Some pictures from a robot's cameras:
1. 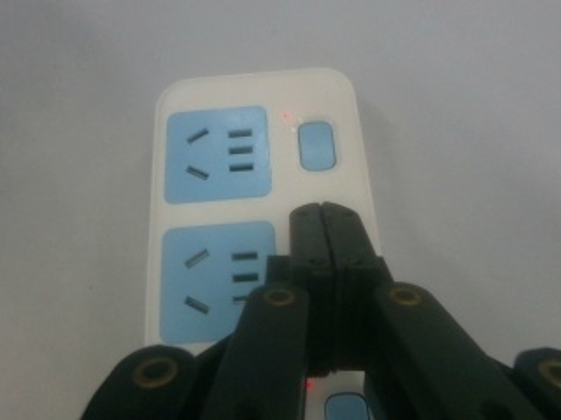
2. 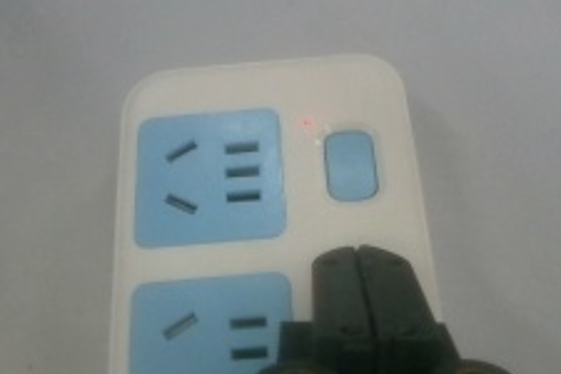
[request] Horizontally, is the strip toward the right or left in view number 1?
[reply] left
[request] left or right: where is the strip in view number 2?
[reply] left
